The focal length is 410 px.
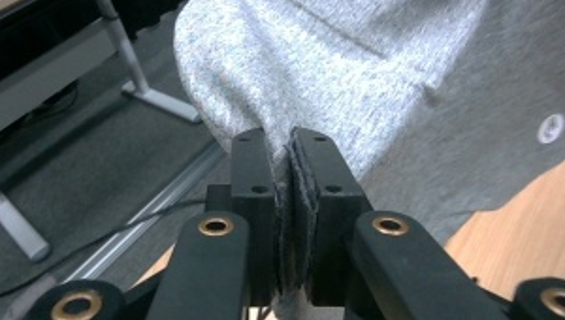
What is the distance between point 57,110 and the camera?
6.181 feet

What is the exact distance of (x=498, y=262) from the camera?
1.349 feet

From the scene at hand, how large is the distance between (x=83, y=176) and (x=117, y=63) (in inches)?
32.90

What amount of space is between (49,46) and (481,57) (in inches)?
79.35

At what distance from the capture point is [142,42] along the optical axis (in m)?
2.24

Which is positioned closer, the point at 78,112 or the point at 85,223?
the point at 85,223

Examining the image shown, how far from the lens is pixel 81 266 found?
4.083ft

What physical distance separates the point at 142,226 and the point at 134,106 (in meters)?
0.71

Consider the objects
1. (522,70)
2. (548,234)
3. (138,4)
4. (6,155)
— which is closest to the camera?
(522,70)

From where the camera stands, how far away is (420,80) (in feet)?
0.52

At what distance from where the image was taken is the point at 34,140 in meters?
1.74

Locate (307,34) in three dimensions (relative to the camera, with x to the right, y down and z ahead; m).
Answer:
(0.010, -0.050, 0.164)

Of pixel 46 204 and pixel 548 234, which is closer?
pixel 548 234

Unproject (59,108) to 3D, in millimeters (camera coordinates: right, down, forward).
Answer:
(-1084, -252, 1895)

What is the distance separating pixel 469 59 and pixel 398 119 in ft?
0.15

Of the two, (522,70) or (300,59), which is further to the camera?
(522,70)

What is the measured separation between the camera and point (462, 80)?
171mm

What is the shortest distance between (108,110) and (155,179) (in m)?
0.57

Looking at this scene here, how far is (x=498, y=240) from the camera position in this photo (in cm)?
42.8

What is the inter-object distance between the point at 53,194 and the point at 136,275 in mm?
559

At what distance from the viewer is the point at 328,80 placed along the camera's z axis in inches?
6.20

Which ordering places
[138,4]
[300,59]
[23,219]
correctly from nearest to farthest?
[300,59], [23,219], [138,4]

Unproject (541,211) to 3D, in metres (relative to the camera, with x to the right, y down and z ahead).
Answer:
(0.268, 0.054, 0.445)
